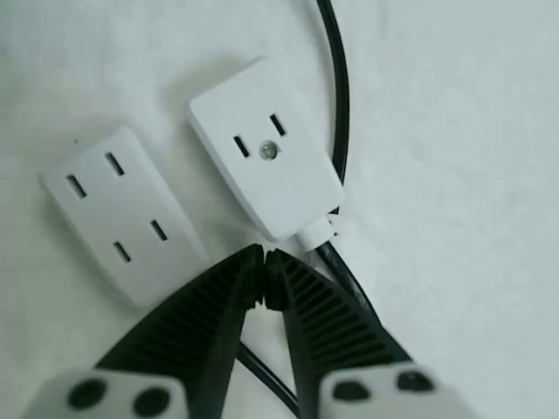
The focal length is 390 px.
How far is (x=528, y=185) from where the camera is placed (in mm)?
154

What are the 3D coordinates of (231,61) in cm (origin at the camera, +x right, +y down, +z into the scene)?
(-2.0, -5.3, 14.1)

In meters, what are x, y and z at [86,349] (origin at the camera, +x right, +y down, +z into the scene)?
(-0.071, 0.050, 0.140)

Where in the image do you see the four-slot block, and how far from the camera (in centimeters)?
[118,213], 12.8 centimeters

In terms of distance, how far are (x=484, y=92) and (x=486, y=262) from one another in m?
0.07

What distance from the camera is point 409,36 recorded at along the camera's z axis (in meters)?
0.15

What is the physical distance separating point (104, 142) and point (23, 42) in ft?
0.16

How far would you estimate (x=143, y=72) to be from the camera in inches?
5.43

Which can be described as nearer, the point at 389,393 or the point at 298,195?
the point at 389,393

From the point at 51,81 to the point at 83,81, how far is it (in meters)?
0.01

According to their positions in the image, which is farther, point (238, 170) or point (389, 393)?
point (238, 170)

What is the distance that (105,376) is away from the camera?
0.07 m

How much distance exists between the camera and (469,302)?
6.20 inches

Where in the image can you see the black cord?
(340, 96)

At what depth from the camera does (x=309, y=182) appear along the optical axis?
0.434ft

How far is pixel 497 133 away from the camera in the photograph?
0.15 metres

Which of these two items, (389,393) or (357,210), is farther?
(357,210)

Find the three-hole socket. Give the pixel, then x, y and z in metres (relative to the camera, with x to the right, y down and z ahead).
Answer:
[265, 167], at (-0.007, -0.014, 0.131)

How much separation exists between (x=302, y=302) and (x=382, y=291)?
62 millimetres

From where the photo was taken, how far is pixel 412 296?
15.4 centimetres
